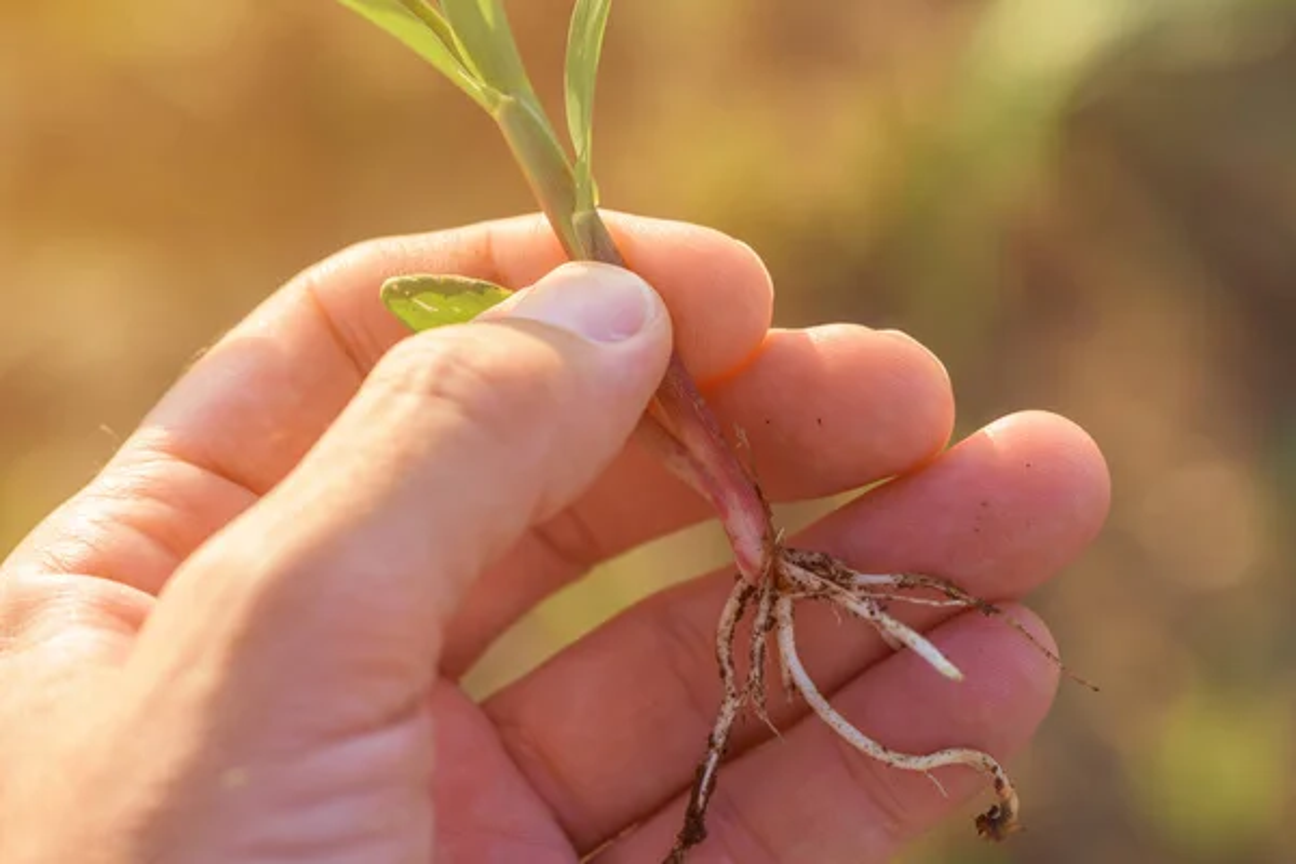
Question: What depth would a depth sensor at the camera report for the plant stem at column 677, row 383? Tell me briefly.
Answer: Around 205 mm.

Question: What's the depth to the white root at column 886, row 754? Tell me briefly.
Answer: 204 mm.

Question: Please tell me the depth of pixel column 115, row 562 as seen from the camera. Tell me briefly.
Answer: Around 206 mm.

Question: How far away does pixel column 545, row 716 sit from the point where this was shot? Tell me briefly.
Answer: Close to 222 mm.

